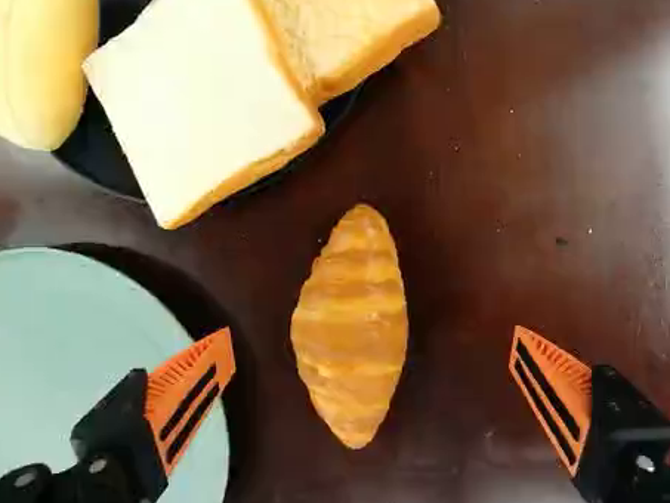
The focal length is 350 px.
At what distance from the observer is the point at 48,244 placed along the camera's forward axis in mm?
270

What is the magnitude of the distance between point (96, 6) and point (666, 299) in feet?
1.253

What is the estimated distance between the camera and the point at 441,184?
0.692 ft

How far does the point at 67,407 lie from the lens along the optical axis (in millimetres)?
273

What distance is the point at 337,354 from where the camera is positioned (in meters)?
0.187

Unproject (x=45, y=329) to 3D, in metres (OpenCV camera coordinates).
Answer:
(-0.206, 0.056, 0.269)

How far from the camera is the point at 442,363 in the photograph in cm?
21.9

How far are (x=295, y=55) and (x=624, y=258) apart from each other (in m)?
0.219

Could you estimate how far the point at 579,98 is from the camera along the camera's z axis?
190 millimetres

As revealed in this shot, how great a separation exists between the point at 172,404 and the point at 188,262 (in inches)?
5.17

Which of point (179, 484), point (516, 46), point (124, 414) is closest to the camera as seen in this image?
point (124, 414)

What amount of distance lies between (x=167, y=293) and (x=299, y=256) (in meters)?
0.097

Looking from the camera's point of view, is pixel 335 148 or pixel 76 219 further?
pixel 76 219

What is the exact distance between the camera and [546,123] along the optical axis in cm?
19.5

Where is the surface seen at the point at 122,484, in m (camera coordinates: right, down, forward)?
(-0.059, 0.066, 0.103)

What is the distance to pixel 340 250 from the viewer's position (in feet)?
0.644

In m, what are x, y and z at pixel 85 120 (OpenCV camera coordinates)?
(-0.160, -0.084, 0.244)

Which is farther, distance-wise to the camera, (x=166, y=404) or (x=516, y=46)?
(x=516, y=46)

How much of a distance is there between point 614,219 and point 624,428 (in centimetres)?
14.1

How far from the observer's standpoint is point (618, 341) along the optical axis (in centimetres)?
19.6

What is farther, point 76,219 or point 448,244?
point 76,219

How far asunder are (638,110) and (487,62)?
0.089 metres

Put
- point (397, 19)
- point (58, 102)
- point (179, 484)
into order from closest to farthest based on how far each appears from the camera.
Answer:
point (397, 19), point (58, 102), point (179, 484)
